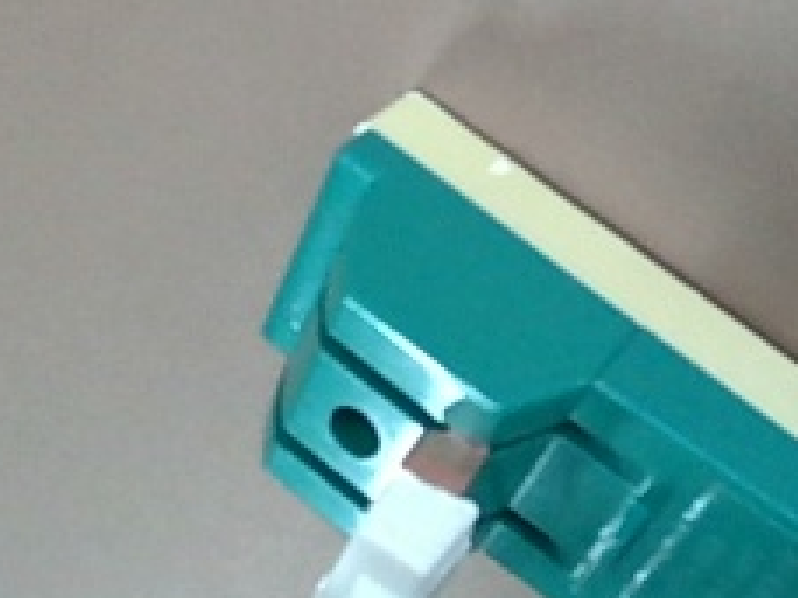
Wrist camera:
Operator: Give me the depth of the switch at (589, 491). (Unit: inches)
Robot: 7.6 inches.
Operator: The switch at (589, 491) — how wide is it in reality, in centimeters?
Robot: 1.7 centimeters.
